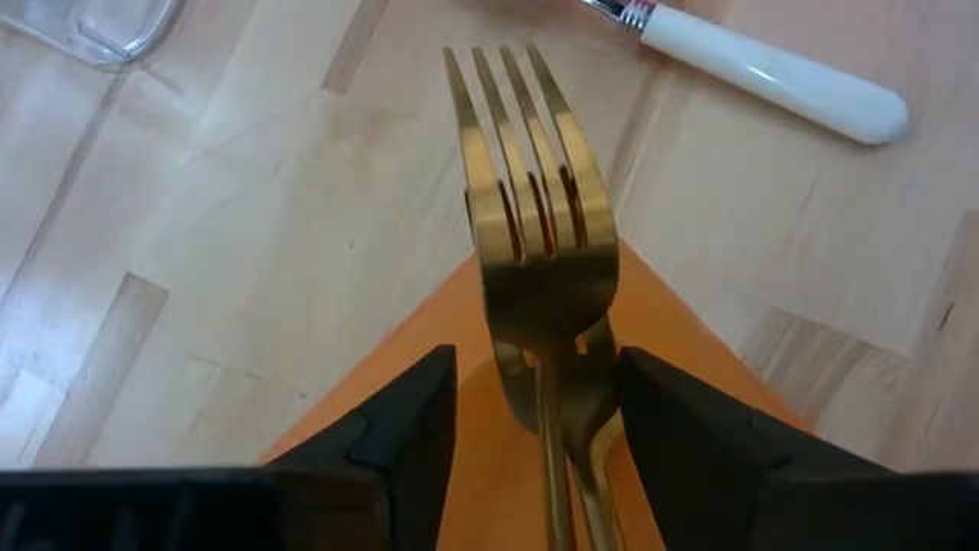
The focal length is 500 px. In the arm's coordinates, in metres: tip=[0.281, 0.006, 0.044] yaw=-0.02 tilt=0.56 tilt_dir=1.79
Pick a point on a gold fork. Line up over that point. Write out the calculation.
Gold fork: pixel (534, 244)
Where the gripper would land: (539, 366)
Error right in the image ≈ 0.002 m
Error up in the image ≈ 0.021 m
Image right, in the arm's axes = (cos(yaw), sin(yaw)) = (cos(-0.02), sin(-0.02)) = (1.000, -0.020)
Image up, in the arm's axes = (-sin(yaw), cos(yaw)) = (0.020, 1.000)
Move = error right · image right + error up · image up = 0.002 · (1.000, -0.020) + 0.021 · (0.020, 1.000) = (0.002, 0.021) m
Goal = tip + move = (0.281, 0.006) + (0.002, 0.021) = (0.283, 0.027) m
Distance to move = √(0.002² + 0.021²) = 0.021 m
Lined up before the move (within 0.02 m)? 0.021 ≥ 0.02, so no
